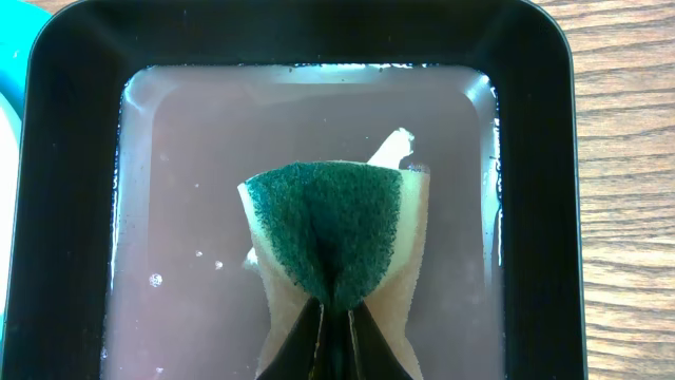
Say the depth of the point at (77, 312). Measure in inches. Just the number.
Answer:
5.3
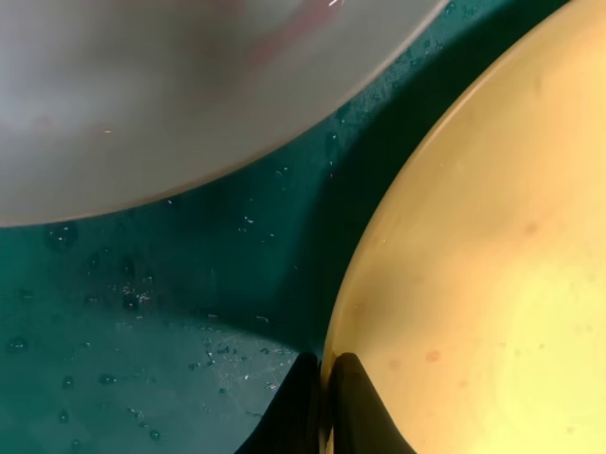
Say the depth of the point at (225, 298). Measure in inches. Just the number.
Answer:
3.8
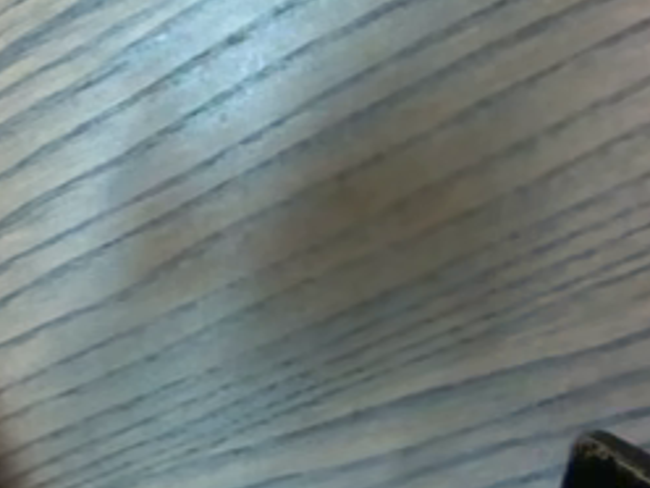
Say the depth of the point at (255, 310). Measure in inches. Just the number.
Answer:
8.4
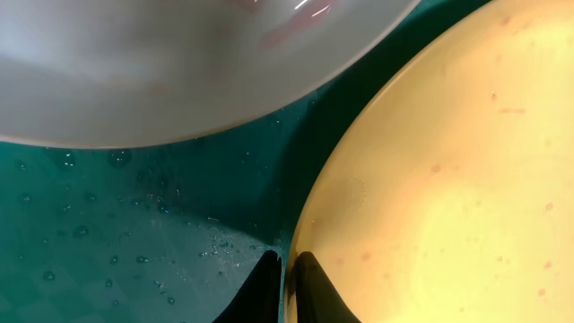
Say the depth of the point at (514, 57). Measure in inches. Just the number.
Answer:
3.6
